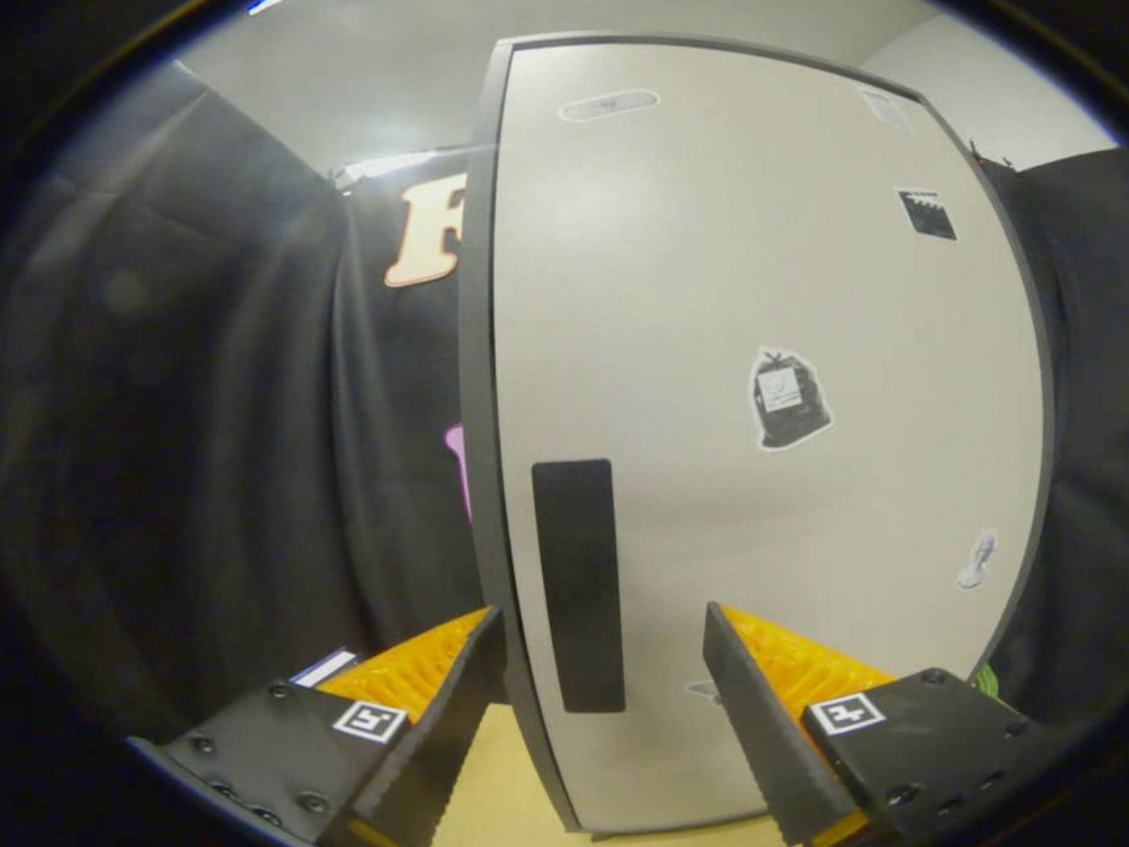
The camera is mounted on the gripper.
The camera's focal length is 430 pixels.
Q: Let me know the depth of the dark vertical handle @ (x=573, y=483). I need it in inches. Leave out the unit.
A: 7
Q: Does the dark vertical handle @ (x=573, y=483) measure wider than 2 in across? Write 1 for yes and 0 for no.
A: 0
